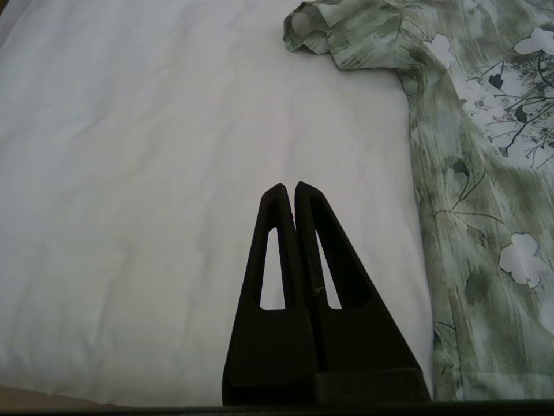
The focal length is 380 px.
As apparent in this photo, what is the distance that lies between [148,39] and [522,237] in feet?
1.366

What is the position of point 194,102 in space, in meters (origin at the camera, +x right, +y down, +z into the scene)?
(-0.084, -0.107, 0.373)

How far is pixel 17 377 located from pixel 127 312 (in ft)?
0.301

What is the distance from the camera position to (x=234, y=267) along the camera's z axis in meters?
0.297

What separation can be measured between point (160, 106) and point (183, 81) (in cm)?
3.9

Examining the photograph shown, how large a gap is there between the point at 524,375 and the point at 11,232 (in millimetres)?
415

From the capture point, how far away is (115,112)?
365 millimetres

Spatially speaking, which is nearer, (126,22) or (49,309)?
(49,309)

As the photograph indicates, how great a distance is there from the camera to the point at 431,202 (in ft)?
1.010

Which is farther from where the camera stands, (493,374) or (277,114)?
(277,114)

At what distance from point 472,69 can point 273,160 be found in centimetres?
23.5

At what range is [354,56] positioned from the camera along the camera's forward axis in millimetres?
388

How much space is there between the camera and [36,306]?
10.98 inches

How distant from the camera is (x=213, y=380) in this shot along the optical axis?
0.861 ft

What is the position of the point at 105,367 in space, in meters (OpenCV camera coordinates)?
(-0.127, 0.118, 0.265)

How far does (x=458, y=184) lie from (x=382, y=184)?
0.196 ft

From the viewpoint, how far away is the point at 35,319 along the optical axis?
275 mm

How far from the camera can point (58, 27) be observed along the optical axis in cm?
41.2

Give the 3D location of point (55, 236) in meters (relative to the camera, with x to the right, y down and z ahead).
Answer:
(-0.188, 0.024, 0.303)

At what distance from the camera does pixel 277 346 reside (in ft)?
0.247
